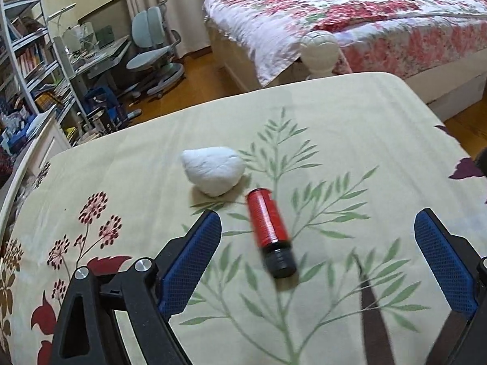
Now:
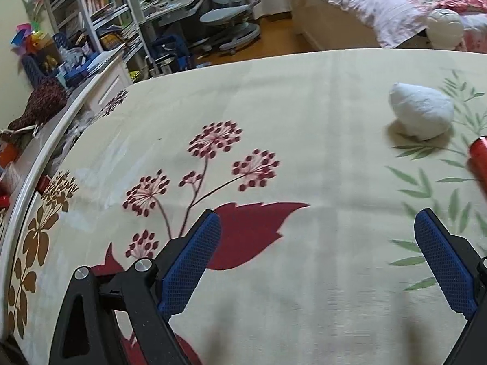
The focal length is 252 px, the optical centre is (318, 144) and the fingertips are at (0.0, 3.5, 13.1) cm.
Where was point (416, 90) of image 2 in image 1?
[197, 155]
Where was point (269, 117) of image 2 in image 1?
[123, 186]
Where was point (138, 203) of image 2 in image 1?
[54, 261]
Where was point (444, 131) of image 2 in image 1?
[233, 186]
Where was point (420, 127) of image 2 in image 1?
[206, 187]
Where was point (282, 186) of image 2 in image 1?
[120, 243]
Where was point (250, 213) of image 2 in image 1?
[104, 264]
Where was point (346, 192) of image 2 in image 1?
[152, 247]
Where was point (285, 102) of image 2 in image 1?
[136, 170]
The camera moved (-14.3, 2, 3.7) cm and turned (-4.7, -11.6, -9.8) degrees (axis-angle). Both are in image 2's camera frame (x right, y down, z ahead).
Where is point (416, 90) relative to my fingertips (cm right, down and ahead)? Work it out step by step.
Same point in image 1: (197, 155)
Lens distortion: too large to triangulate
Estimated depth ≈ 18.8 cm
Right of the camera ≈ 7.8 cm
Down from the camera ≈ -4.3 cm
Offset = (right, down, depth) - fingertips = (7.8, -4.3, 18.8) - (0.0, 3.5, 13.1) = (7.8, -7.8, 5.7) cm
Would closing now pinch that exact spot? no
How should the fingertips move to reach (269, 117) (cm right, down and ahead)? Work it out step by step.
Same point in image 1: (123, 186)
Lens distortion: too large to triangulate
Estimated depth ≈ 24.8 cm
Right of the camera ≈ -5.0 cm
Down from the camera ≈ -2.7 cm
Offset = (right, down, depth) - fingertips = (-5.0, -2.7, 24.8) - (0.0, 3.5, 13.1) = (-5.0, -6.2, 11.7) cm
Would closing now pinch that exact spot? no
